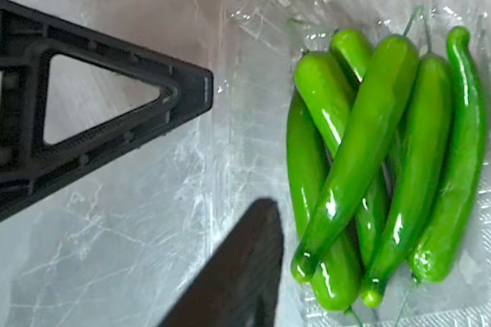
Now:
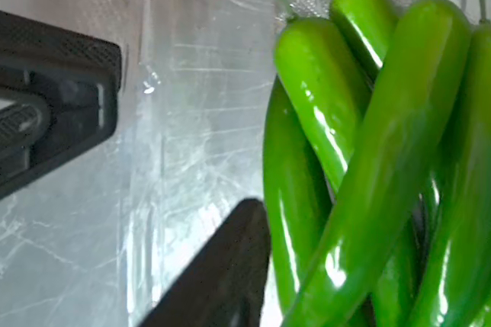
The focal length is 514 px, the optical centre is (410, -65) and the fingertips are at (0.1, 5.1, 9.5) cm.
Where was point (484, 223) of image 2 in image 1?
[427, 174]
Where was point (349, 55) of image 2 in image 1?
[342, 74]
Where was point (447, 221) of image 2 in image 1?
[404, 172]
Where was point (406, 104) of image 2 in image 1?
[380, 98]
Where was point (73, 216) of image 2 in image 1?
[141, 208]
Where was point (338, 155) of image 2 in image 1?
[335, 134]
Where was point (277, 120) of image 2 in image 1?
[295, 118]
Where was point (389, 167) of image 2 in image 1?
[366, 139]
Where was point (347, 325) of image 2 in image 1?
[342, 242]
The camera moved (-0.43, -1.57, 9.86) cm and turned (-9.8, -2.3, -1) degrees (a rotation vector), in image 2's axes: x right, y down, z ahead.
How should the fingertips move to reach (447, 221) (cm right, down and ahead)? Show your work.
Same point in image 1: (404, 172)
Lens distortion: small
Without the rotation = (404, 172) rotated by (9.8, 2.3, 1) degrees = (421, 72)
Shift in y = 72 - 221 = -149 px
Pixels from centre = 72 - (-65) = 137 px
Depth = (focal length * move down - pixels from centre * move ahead) / shift = (514 * (-1.57) - 137 * 9.86) / (-149) = (-806.98 - 1350.82) / (-149) = -2157.8 / (-149) = 14.5 cm
Right of the camera: about 1.0 cm
Down from the camera: about 7.5 cm
Offset = (right, down, depth) - fingertips = (1.0, 7.5, 14.5) - (0.1, 5.1, 9.5) = (0.9, 2.4, 5.0) cm
Between the fingers? no
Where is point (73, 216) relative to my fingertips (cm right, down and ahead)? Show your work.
Same point in image 1: (141, 208)
Lens distortion: small
Without the rotation = (141, 208) rotated by (9.8, 2.3, 1) degrees = (181, 96)
Shift in y = 96 - 216 = -120 px
Pixels from centre = 96 - (-65) = 161 px
Depth = (focal length * move down - pixels from centre * move ahead) / shift = (514 * (-1.57) - 161 * 9.86) / (-120) = (-806.98 - 1587.46) / (-120) = -2394.44 / (-120) = 20.0 cm
Right of the camera: about -13.1 cm
Down from the camera: about 10.2 cm
Offset = (right, down, depth) - fingertips = (-13.1, 10.2, 20.0) - (0.1, 5.1, 9.5) = (-13.2, 5.1, 10.5) cm
Between the fingers? no
